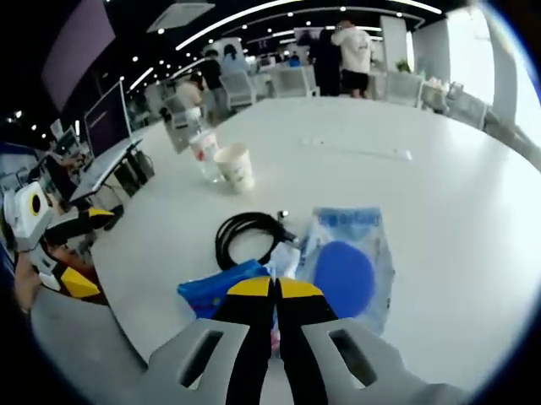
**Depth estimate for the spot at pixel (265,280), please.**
Estimated at 99 millimetres.

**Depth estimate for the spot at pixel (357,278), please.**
Estimated at 176 millimetres.

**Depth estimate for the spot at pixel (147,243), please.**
Estimated at 295 millimetres.

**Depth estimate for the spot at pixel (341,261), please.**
Estimated at 197 millimetres.

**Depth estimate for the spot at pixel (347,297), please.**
Estimated at 164 millimetres.

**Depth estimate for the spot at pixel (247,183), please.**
Estimated at 343 millimetres.

